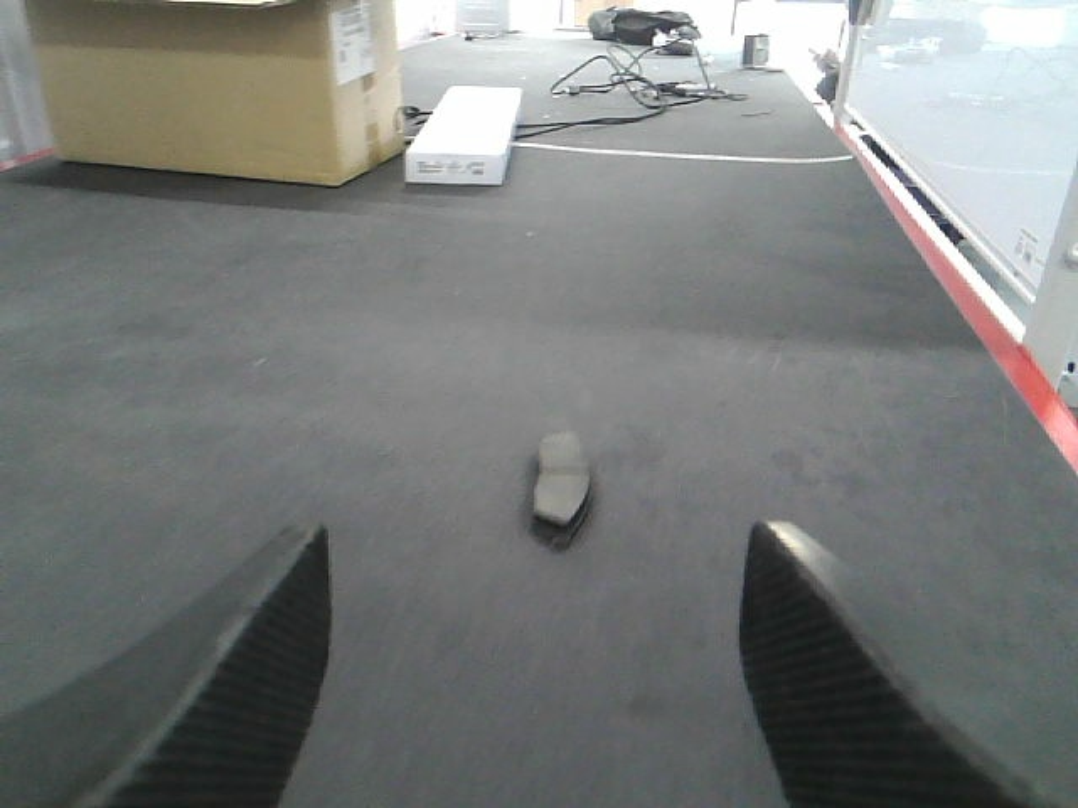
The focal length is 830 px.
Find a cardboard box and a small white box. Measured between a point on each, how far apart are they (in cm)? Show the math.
Cardboard box: pixel (233, 88), depth ≈ 114.7 cm
Small white box: pixel (462, 147), depth ≈ 122.5 cm
Offset across the image ≈ 31.1 cm
Depth offset = 122.5 - 114.7 = 7.8 cm
Distance = sqrt(offset across the image^2 + depth offset^2) = sqrt(31.1^2 + 7.8^2) = 32.1 cm
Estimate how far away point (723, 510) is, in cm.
52.4
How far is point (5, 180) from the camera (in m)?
1.182
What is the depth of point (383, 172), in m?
1.273
